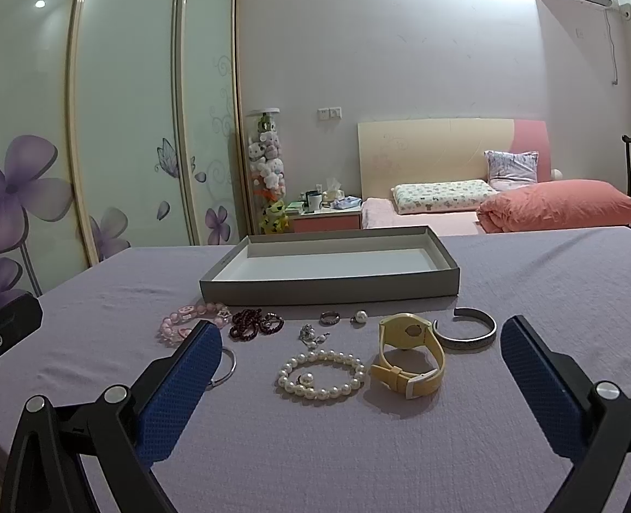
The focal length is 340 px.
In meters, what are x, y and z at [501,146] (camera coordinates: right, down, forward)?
(1.329, -0.780, 2.070)

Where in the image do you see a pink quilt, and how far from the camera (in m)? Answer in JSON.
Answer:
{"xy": [554, 203], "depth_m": 1.101}

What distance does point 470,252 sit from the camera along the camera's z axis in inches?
19.94

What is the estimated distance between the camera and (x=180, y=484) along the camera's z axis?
173 mm

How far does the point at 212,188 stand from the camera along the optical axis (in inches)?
78.69

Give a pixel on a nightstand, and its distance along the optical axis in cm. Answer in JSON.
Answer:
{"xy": [325, 219], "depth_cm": 217.2}

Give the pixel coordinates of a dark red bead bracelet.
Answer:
[254,324]

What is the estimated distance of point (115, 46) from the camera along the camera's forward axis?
999mm

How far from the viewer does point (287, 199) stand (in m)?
2.52

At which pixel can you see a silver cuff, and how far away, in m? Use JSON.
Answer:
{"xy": [465, 330], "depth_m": 0.309}

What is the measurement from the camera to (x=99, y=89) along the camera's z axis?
38.00 inches

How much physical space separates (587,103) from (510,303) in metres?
2.81

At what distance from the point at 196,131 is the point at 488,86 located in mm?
2044

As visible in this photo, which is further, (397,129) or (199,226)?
(397,129)

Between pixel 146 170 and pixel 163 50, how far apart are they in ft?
2.07

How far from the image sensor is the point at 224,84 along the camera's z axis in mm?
2071

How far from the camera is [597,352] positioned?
0.22 metres

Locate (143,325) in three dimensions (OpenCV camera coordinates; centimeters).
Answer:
(-22.0, 9.1, 38.5)

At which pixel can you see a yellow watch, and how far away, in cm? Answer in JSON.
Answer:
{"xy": [409, 356], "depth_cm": 28.8}

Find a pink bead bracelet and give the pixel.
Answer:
(183, 323)

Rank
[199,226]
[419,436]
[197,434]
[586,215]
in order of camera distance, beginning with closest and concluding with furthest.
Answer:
[419,436]
[197,434]
[586,215]
[199,226]

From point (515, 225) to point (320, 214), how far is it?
126.5 cm

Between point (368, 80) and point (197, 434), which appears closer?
point (197, 434)
